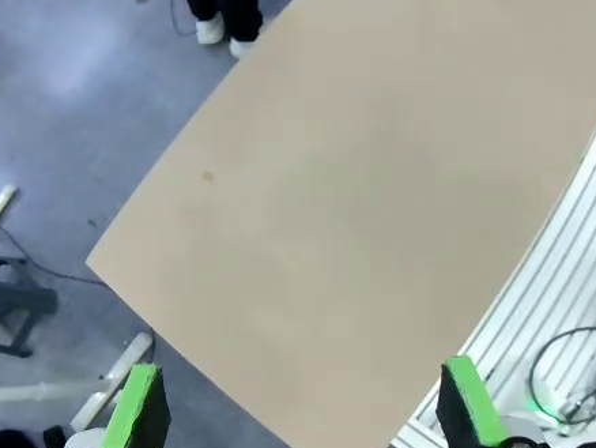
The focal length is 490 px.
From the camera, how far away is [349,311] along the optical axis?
73.3 cm

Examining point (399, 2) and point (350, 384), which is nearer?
point (350, 384)

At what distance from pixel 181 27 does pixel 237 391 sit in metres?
1.773

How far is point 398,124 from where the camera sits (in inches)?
31.11

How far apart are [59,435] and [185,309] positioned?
1375 millimetres

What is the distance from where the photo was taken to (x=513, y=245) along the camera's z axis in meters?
0.705

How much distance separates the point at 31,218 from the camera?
1962 millimetres

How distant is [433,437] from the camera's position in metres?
0.786

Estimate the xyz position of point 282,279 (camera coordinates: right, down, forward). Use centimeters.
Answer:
(-2.4, 8.7, 76.5)

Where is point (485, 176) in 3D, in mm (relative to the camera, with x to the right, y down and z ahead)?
(295, -76, 741)

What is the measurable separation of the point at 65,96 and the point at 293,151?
5.677 ft

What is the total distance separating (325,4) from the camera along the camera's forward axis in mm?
880

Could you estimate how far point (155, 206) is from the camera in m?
0.842

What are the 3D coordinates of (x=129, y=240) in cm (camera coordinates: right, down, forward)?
(-29.5, 2.8, 83.6)

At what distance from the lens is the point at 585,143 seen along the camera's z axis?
72.0cm

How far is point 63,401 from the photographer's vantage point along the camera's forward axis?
1750 mm

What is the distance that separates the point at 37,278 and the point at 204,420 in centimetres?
93.8

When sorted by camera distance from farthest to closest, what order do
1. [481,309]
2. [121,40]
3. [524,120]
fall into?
[121,40] → [524,120] → [481,309]

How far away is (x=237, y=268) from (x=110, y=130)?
4.792 feet

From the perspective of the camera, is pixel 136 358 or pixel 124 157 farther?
pixel 124 157

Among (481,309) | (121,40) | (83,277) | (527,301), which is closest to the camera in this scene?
(481,309)

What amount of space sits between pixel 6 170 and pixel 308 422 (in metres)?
2.030

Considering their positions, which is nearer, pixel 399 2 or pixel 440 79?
pixel 440 79
